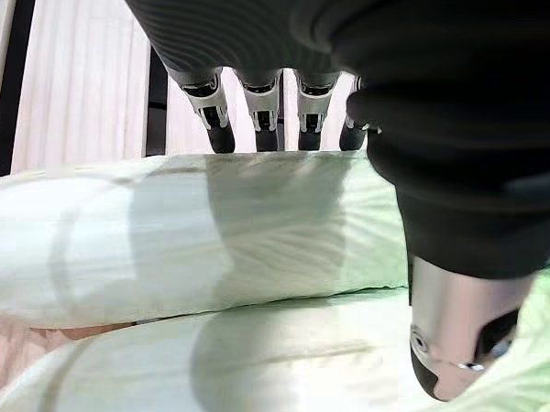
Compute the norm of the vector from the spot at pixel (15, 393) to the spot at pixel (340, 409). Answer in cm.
~12.1 centimeters
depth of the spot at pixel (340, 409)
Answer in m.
~0.108 meters
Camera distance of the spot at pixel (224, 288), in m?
~0.101 meters
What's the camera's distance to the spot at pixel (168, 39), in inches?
~3.0 inches
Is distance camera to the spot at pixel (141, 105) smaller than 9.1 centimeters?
no
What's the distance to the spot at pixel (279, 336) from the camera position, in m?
~0.115 meters
